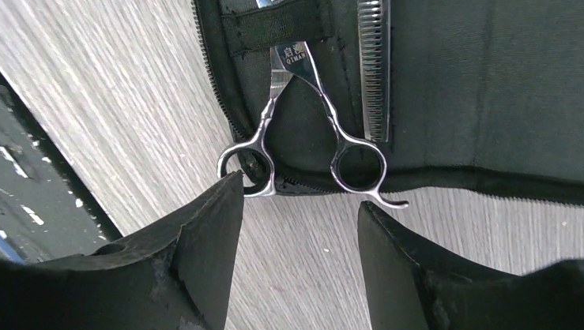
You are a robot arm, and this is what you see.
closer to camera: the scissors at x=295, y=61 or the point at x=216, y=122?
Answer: the scissors at x=295, y=61
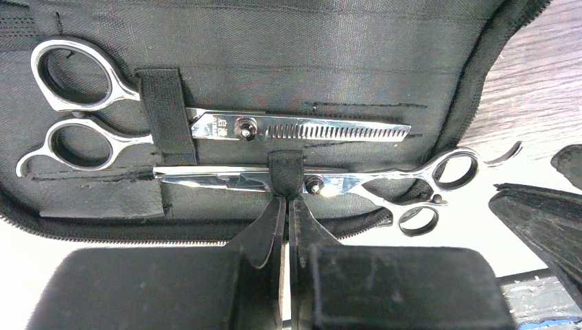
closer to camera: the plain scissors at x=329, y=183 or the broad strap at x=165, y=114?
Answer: the broad strap
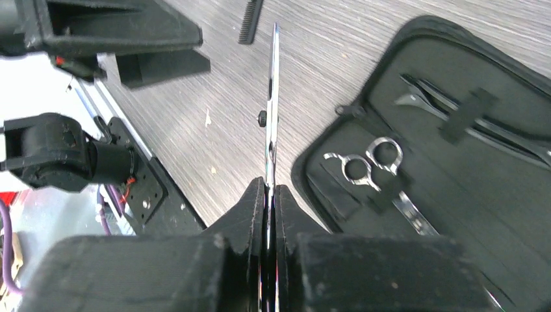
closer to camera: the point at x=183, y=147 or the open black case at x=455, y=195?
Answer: the open black case at x=455, y=195
